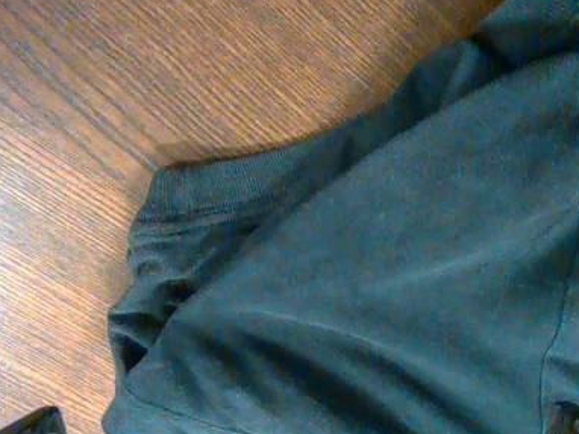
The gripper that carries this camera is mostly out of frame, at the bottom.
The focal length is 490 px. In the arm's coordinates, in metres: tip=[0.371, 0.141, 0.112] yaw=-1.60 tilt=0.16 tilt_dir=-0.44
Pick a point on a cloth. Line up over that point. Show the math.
Cloth: pixel (416, 276)
Spot straight below the gripper: (292, 253)
Offset right in the image ~ 0.052 m
Offset up in the image ~ -0.009 m
Image right, in the arm's axes = (cos(yaw), sin(yaw)) = (cos(-1.60), sin(-1.60)) = (-0.029, -1.000)
Image up, in the arm's axes = (-sin(yaw), cos(yaw)) = (1.000, -0.029)
Move = offset right * image right + offset up * image up = 0.052 * (-0.029, -1.000) + (-0.009) * (1.000, -0.029) = (-0.011, -0.052) m
Target = tip + move = (0.371, 0.141) + (-0.011, -0.052) = (0.360, 0.089) m
Distance to move = sqrt((-0.011)**2 + (-0.052)**2) = 0.053 m
Lined up before moving (within 0.02 m)? 0.053 >= 0.02, so no
